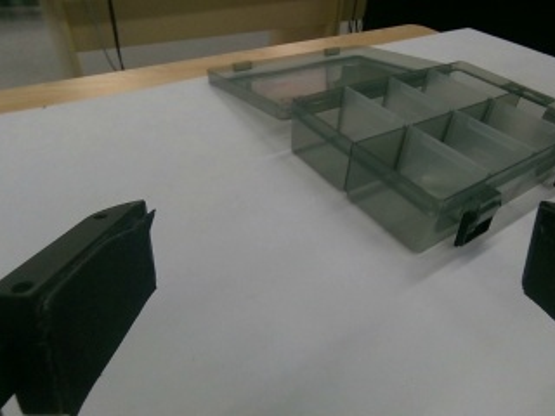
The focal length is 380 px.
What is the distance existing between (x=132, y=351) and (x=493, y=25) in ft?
3.99

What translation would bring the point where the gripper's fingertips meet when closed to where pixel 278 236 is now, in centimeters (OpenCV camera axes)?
(-1.5, 0.9, 10.5)

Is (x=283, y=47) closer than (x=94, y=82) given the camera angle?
No

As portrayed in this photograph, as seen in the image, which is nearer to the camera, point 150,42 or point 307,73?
point 307,73

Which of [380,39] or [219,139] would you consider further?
[380,39]

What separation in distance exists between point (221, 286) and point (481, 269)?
5.63 inches

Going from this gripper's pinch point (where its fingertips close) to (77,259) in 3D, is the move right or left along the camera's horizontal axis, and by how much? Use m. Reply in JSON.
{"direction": "left", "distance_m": 0.051}

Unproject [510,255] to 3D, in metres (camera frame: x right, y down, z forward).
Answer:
(0.137, 0.028, 0.213)

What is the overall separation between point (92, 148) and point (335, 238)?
18.7 cm

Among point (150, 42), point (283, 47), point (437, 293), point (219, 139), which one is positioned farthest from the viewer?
point (150, 42)

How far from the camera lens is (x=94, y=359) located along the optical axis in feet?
0.23

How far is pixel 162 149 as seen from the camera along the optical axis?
0.28m

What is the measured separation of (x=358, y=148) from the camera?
0.708 feet

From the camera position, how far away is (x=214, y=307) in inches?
7.14

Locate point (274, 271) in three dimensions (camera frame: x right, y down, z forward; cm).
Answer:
(-0.1, 3.3, 19.9)

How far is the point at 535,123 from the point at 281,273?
0.705 feet

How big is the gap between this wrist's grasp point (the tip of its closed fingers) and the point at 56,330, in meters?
0.07

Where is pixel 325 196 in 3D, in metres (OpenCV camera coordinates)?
(0.032, -0.007, 0.246)

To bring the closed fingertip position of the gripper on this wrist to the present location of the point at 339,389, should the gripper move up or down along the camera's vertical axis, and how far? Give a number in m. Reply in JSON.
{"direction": "down", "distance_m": 0.067}

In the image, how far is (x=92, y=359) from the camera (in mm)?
70

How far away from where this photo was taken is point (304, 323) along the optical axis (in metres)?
0.18

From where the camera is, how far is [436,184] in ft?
0.77

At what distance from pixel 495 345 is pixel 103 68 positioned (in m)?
1.73

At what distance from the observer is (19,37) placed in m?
2.39

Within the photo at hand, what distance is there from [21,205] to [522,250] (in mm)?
299

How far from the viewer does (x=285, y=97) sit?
1.154ft

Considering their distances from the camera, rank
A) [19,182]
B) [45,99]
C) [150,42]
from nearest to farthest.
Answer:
[19,182] < [45,99] < [150,42]
